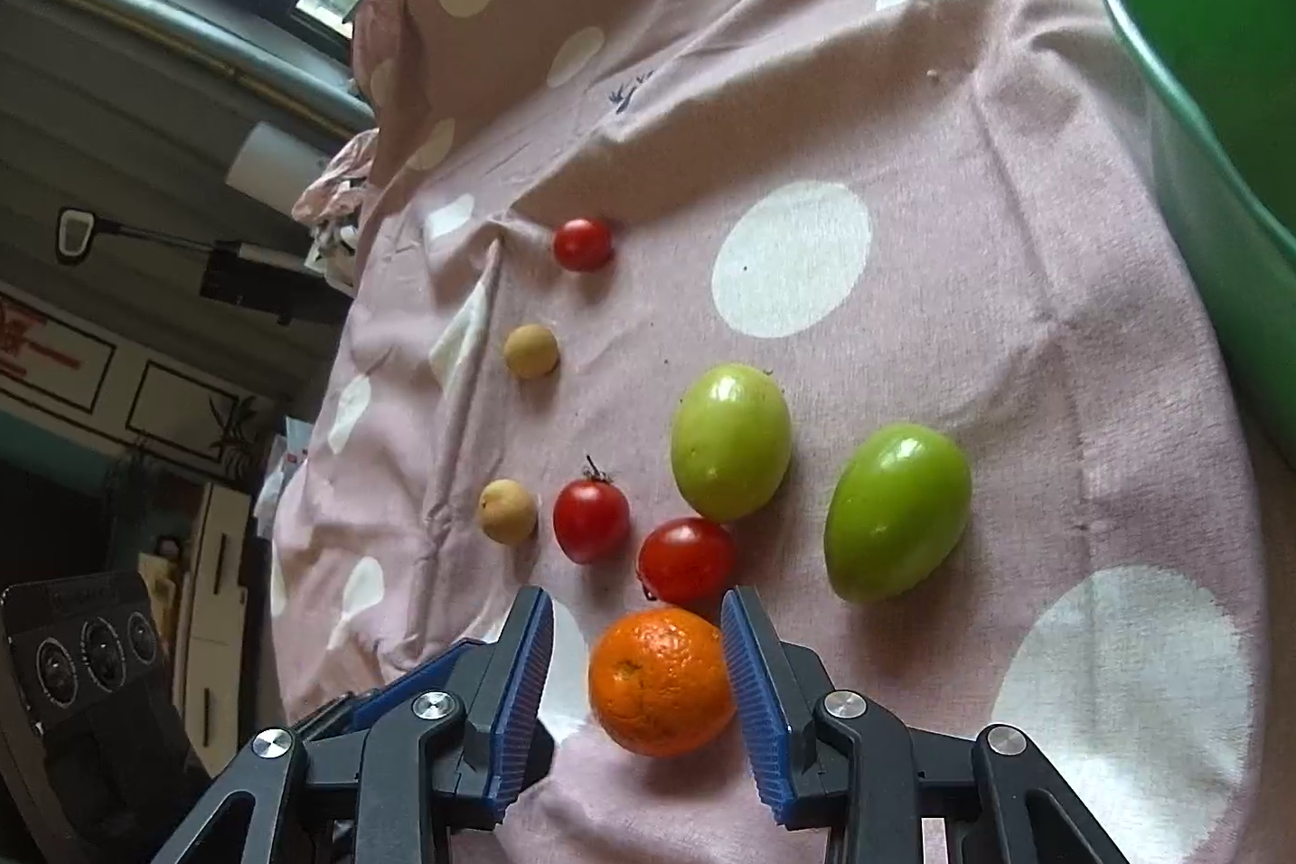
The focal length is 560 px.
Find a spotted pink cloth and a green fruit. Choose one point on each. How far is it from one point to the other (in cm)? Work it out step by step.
Spotted pink cloth: pixel (838, 76), depth ~ 17.5 cm
Green fruit: pixel (732, 418), depth ~ 15.0 cm
Difference across the image ~ 15.3 cm
Depth difference = 17.5 - 15.0 = 2.5 cm
Total distance = sqrt(difference across the image**2 + depth difference**2) = sqrt(15.3**2 + 2.5**2) = 15.5 cm
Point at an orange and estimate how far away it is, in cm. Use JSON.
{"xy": [657, 667], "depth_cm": 12.6}
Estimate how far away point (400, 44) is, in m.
0.443
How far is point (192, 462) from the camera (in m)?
1.715
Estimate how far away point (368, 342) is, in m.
0.424
